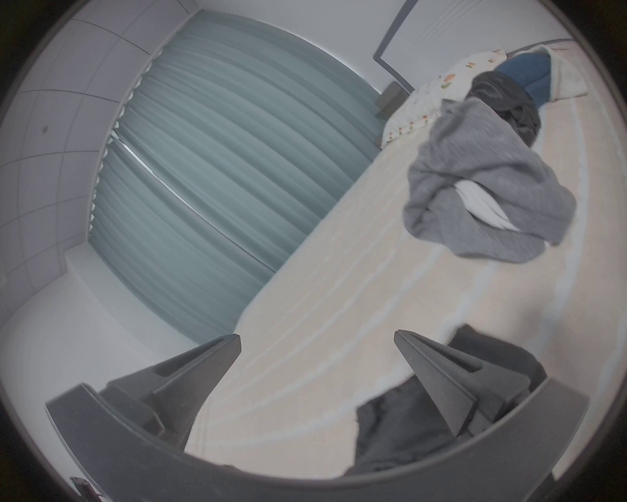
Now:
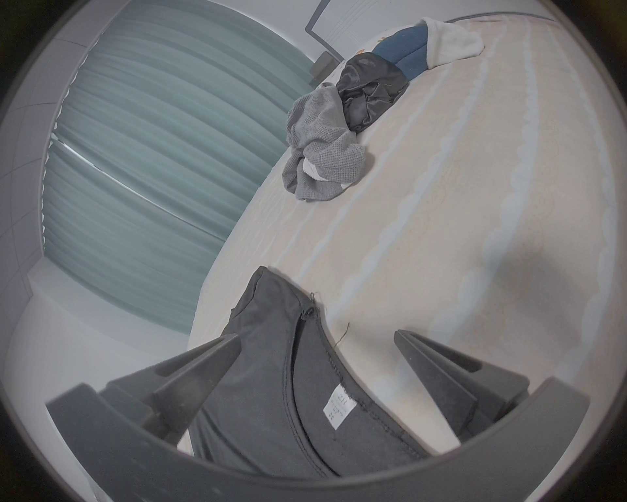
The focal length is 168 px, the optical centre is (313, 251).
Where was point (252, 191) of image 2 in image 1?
[313, 224]
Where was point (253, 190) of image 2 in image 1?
[314, 223]
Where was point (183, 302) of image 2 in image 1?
[218, 322]
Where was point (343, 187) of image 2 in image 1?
[546, 247]
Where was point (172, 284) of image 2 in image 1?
[211, 303]
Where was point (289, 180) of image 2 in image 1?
[415, 217]
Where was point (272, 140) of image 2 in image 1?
[338, 173]
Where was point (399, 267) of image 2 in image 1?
out of view
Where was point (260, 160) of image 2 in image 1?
[325, 193]
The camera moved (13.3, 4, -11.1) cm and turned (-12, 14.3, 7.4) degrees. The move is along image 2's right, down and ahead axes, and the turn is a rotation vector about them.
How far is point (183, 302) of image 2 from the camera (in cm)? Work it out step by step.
In image 1: (218, 322)
Lens distortion: too large to triangulate
Depth by eye ~ 163.2 cm
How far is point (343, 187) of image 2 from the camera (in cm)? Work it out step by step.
In image 1: (546, 247)
Lens distortion: too large to triangulate
Depth by eye ~ 21.5 cm
